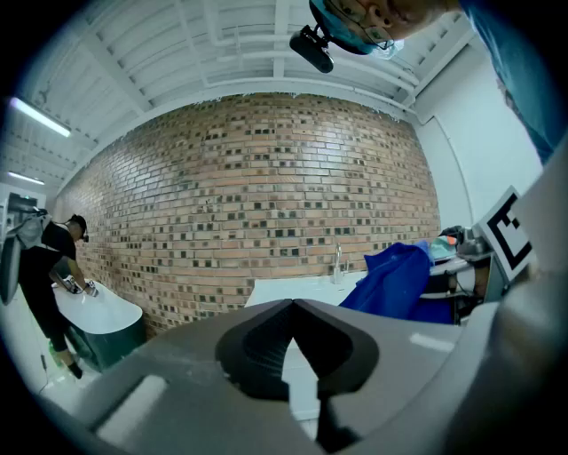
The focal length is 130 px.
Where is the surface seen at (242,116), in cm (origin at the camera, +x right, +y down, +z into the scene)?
(-36.3, -94.6, 86.9)

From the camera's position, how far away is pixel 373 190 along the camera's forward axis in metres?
0.878

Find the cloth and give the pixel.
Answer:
(400, 279)

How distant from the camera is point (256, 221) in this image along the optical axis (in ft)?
2.681

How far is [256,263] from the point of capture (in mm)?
801

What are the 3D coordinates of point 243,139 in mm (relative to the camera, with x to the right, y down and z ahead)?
(-321, -683, 851)

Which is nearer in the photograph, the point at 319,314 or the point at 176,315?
the point at 319,314

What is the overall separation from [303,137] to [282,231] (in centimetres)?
72.4

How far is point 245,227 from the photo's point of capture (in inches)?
31.93

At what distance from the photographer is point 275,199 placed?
2.730 feet

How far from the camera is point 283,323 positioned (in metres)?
0.087

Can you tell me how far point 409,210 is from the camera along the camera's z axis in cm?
89.4

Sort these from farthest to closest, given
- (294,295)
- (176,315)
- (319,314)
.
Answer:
(176,315) → (294,295) → (319,314)

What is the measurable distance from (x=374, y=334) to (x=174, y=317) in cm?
129.1

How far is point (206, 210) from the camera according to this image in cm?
80.4

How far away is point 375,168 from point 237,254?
1.210 m

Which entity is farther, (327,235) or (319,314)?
(327,235)

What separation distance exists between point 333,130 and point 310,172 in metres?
0.475
